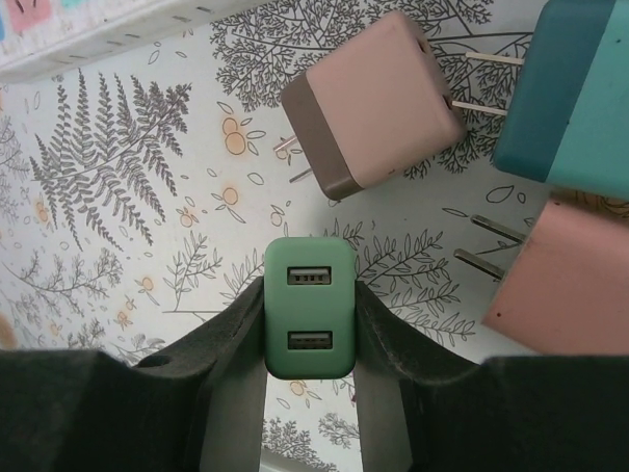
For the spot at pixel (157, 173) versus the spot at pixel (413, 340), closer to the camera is the spot at pixel (413, 340).
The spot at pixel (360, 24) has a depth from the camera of 138 mm.
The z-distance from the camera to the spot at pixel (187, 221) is 206 mm.
